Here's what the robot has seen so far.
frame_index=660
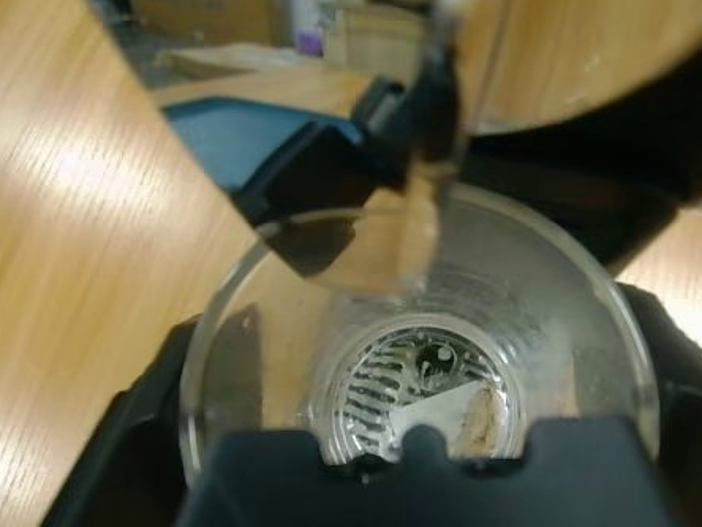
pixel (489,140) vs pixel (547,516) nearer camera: Pixel (547,516).
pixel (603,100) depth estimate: 61 mm.
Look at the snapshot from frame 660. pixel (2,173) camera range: 271 mm.
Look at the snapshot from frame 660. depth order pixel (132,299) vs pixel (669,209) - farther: Pixel (132,299).
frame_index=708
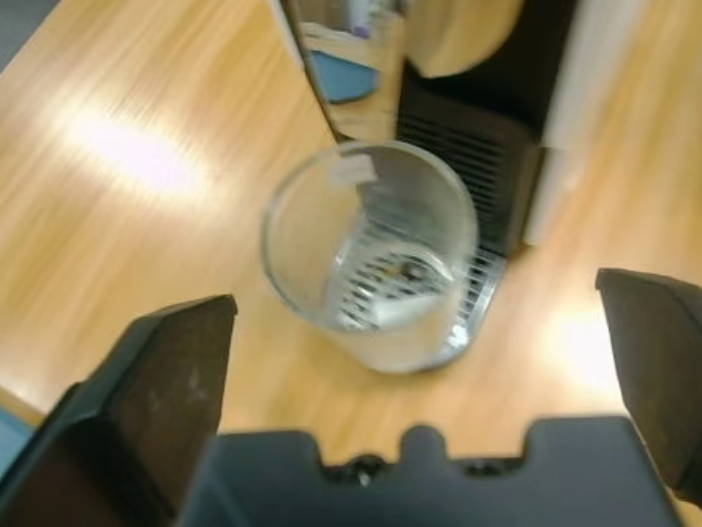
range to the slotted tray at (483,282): 227 mm.
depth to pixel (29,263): 320 mm.
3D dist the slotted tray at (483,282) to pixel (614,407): 91 mm.
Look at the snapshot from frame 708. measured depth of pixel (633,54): 292 mm.
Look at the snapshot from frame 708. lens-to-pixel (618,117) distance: 276 mm.
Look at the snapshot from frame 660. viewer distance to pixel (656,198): 71 mm.
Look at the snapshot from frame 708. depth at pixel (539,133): 149 mm.
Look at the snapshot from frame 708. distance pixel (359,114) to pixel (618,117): 191 mm.
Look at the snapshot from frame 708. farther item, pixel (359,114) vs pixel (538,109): Pixel (359,114).
